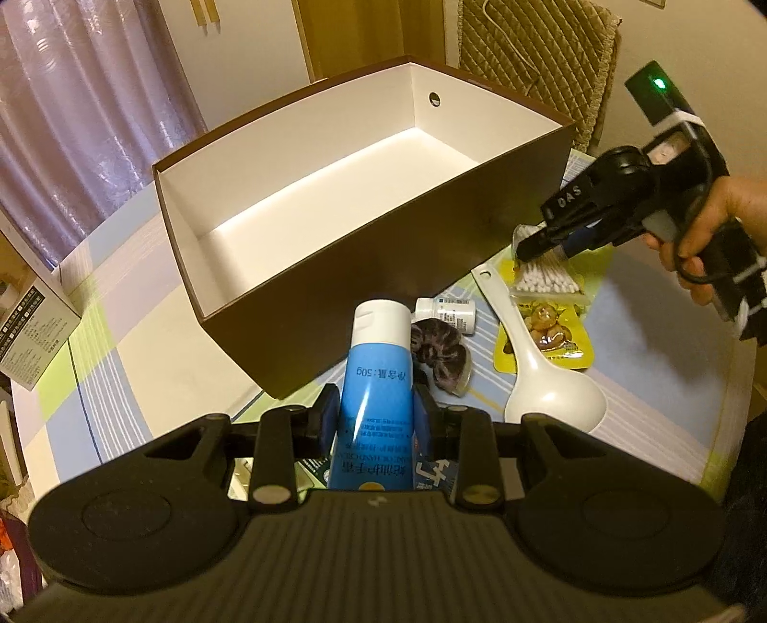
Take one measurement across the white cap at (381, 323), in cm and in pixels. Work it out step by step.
True size ≈ 2.5 cm
Opposite edges: (353, 322), (410, 326)
Size in pixels = sqrt((410 - 353)^2 + (326 - 322)^2) = 57 px
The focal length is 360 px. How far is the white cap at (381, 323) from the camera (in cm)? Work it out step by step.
Depth = focal length * true size / size in pixels = 360 * 2.5 / 57 = 15.8 cm
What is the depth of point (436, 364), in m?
0.24
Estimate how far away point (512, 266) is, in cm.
30.3
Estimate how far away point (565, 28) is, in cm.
54.7
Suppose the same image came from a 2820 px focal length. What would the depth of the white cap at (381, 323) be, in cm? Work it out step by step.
Depth = focal length * true size / size in pixels = 2820 * 2.5 / 57 = 123.7 cm
